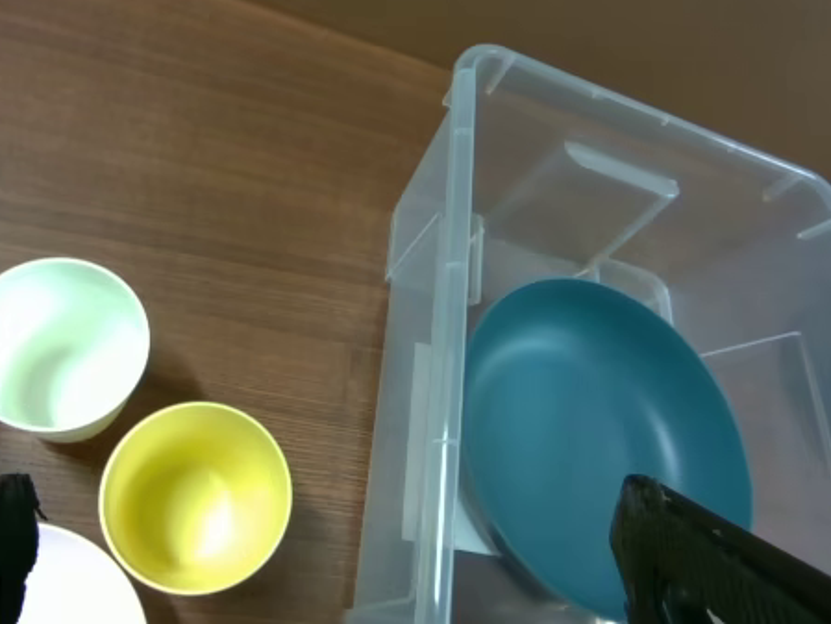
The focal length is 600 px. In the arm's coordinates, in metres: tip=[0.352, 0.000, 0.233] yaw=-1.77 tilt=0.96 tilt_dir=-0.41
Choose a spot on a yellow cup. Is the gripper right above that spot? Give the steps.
Yellow cup: at (193, 506)
Going straight down, the gripper lands at: (191, 564)
Gap right in the picture ≈ -0.001 m
Gap up in the picture ≈ 0.028 m
Picture right, in the arm's axes = (cos(yaw), sin(yaw)) = (cos(-1.77), sin(-1.77)) = (-0.198, -0.980)
Picture up, in the arm's axes = (-sin(yaw), cos(yaw)) = (0.980, -0.198)
Move = gap right * picture right + gap up * picture up = -0.001 * (-0.198, -0.980) + 0.028 * (0.980, -0.198) = (0.028, -0.005) m
Goal = tip + move = (0.352, 0.000) + (0.028, -0.005) = (0.380, -0.005) m
Distance to move = sqrt(0.028^2 + (-0.005)^2) = 0.028 m
Lined up (within 0.02 m)? 0.028 >= 0.02, so no
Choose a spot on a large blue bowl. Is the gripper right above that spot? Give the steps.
Large blue bowl: at (596, 408)
Going straight down, the gripper lands at: (191, 564)
Gap right in the picture ≈ 0.250 m
Gap up in the picture ≈ 0.099 m
Picture right, in the arm's axes = (cos(yaw), sin(yaw)) = (cos(-1.77), sin(-1.77)) = (-0.198, -0.980)
Picture up, in the arm's axes = (-sin(yaw), cos(yaw)) = (0.980, -0.198)
Move = gap right * picture right + gap up * picture up = 0.250 * (-0.198, -0.980) + 0.099 * (0.980, -0.198) = (0.048, -0.265) m
Goal = tip + move = (0.352, 0.000) + (0.048, -0.265) = (0.400, -0.265) m
Distance to move = sqrt(0.048^2 + (-0.265)^2) = 0.269 m
Lined up (within 0.02 m)? 0.269 >= 0.02, so no
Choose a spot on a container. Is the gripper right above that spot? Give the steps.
Container: at (572, 186)
Going straight down, the gripper lands at: (191, 564)
Gap right in the picture ≈ 0.219 m
Gap up in the picture ≈ 0.234 m
Picture right, in the arm's axes = (cos(yaw), sin(yaw)) = (cos(-1.77), sin(-1.77)) = (-0.198, -0.980)
Picture up, in the arm's axes = (-sin(yaw), cos(yaw)) = (0.980, -0.198)
Move = gap right * picture right + gap up * picture up = 0.219 * (-0.198, -0.980) + 0.234 * (0.980, -0.198) = (0.186, -0.261) m
Goal = tip + move = (0.352, 0.000) + (0.186, -0.261) = (0.538, -0.261) m
Distance to move = sqrt(0.186^2 + (-0.261)^2) = 0.320 m
Lined up (within 0.02 m)? 0.320 >= 0.02, so no
